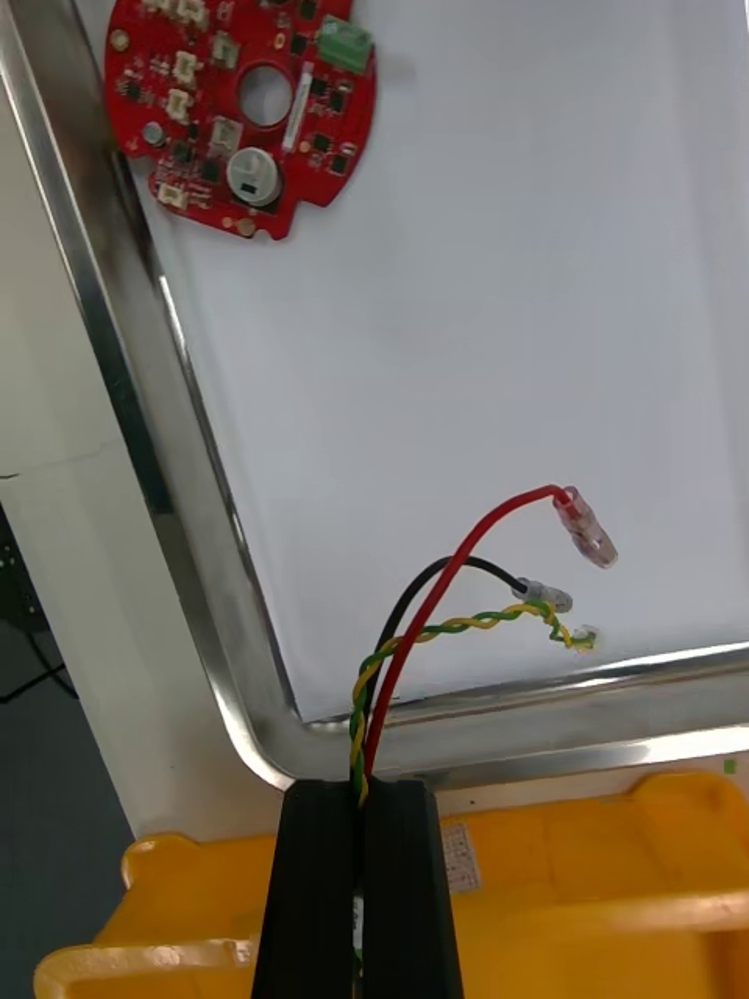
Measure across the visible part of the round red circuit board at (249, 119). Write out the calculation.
True size ≈ 8.8 cm
Endpoints: (111, 119), (370, 119)
Apparent size = 370 − 111 = 259 px
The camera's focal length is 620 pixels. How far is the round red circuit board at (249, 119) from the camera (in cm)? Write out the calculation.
Distance = focal length × true size ÷ apparent size = 620 × 8.8 ÷ 259 = 21.1 cm
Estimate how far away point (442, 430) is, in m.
0.233
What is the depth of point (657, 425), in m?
0.224
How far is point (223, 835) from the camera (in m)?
0.303
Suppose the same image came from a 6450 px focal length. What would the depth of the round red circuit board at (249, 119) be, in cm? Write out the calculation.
Distance = focal length × true size ÷ apparent size = 6450 × 8.8 ÷ 259 = 219.2 cm
